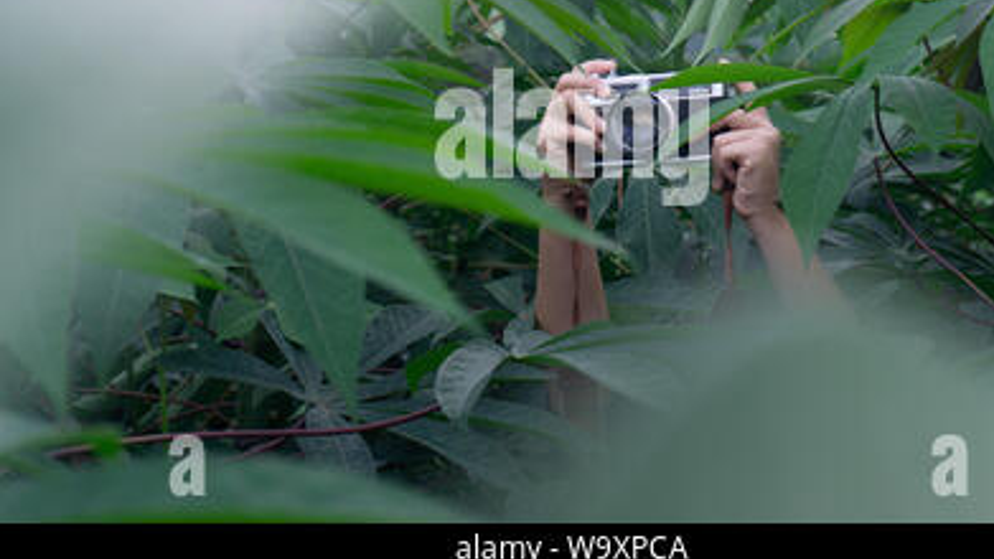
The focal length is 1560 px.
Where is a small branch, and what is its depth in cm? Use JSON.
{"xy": [260, 430], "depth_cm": 108.9}
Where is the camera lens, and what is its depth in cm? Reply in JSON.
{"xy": [639, 125], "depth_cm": 119.5}
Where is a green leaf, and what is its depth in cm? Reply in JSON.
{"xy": [321, 224], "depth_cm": 61.2}
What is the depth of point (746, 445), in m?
0.553
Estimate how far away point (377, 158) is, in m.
0.623
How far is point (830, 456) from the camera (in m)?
0.558
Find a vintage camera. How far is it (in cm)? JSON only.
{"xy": [654, 123], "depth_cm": 120.0}
